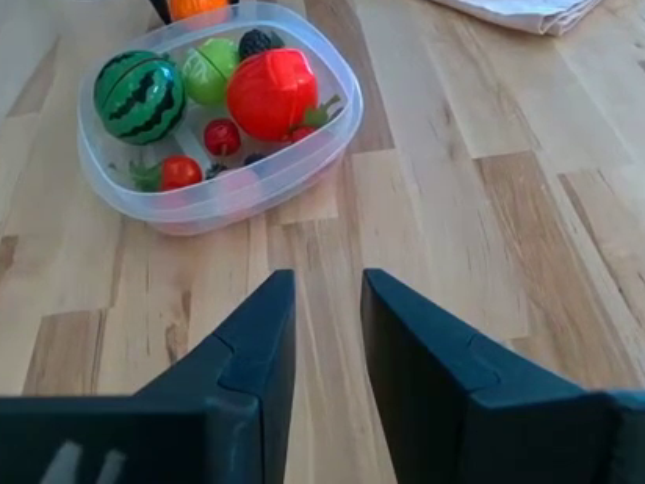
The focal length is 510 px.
[INFO] fingertips → the striped melon @ (140, 97): 9 inches
[INFO] the green apple @ (212, 58) lateral side: Left
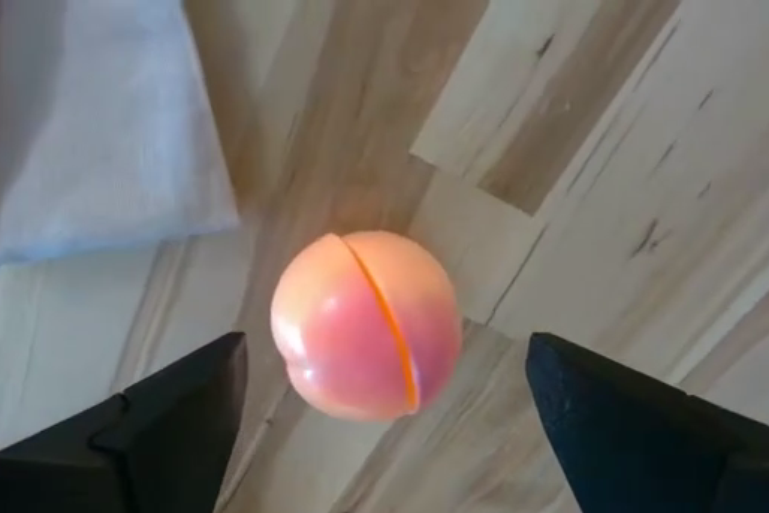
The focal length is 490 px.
[INFO] fingertips → the pale pink cloth @ (47, 151): 4 inches
